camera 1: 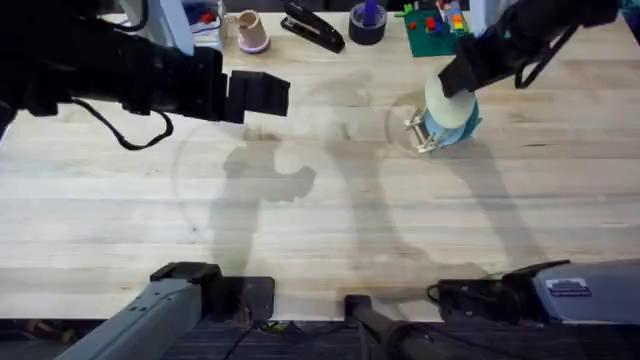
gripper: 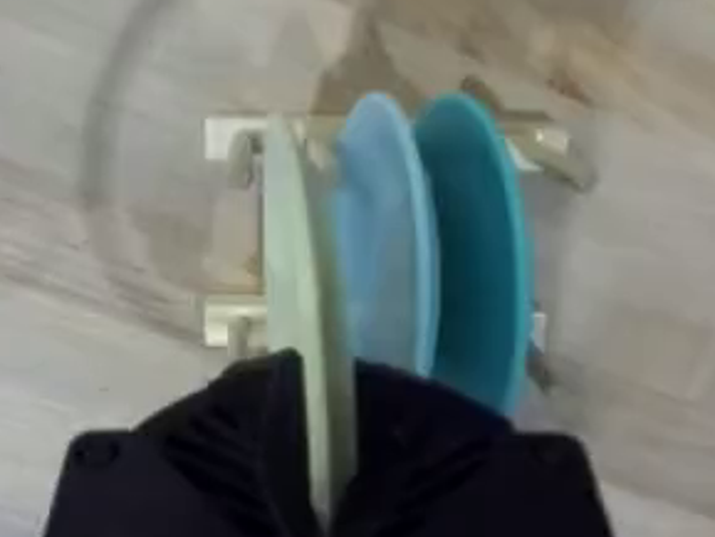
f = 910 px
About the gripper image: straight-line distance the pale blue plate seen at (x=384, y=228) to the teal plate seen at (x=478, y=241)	2.5 centimetres
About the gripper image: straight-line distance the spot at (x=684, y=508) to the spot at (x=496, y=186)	21.8 centimetres
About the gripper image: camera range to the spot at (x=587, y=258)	34.9 centimetres
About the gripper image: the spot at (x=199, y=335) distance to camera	34.3 centimetres
